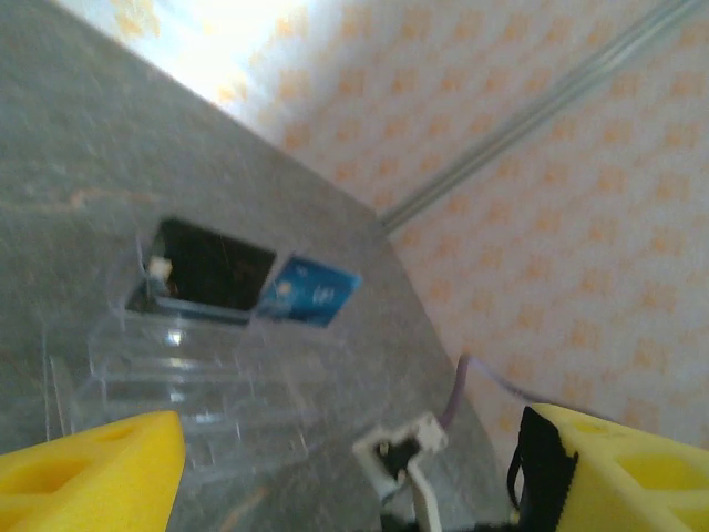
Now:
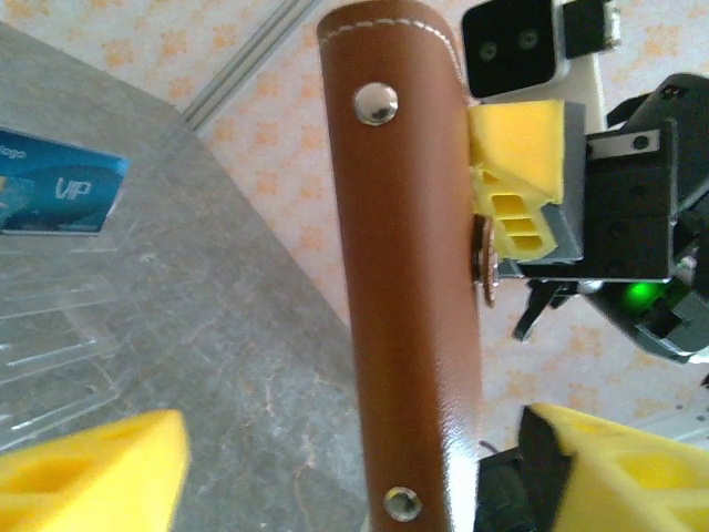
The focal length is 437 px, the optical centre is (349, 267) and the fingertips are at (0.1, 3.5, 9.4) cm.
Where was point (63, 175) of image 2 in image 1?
[320, 285]
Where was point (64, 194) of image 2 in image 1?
[317, 298]
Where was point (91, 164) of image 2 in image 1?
[339, 281]
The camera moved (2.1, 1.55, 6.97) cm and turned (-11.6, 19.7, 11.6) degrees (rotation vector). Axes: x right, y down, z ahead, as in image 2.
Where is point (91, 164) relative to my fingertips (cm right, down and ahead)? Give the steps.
Same point in image 1: (339, 281)
Lens distortion: small
With the camera's turn undone = (339, 281) rotated by (11.6, -19.7, -11.6) degrees = (174, 207)
Disparity in x = 174 - 91 = 83 px
Pixels from centre = 174 - 349 = -175 px
Depth = (focal length · move right - pixels from centre · move ahead) / disparity = (437 · 2.1 - (-175) · 6.97) / 83 = (917.7 - (-1219.75)) / 83 = 2137.45 / 83 = 25.8 cm
Right of the camera ≈ -15.4 cm
Down from the camera ≈ -6.1 cm
From the fingertips = (right, down, depth) - fingertips = (-15.4, -6.1, 25.8) - (0.1, 3.5, 9.4) = (-15.5, -9.6, 16.4) cm
Between the fingers? no
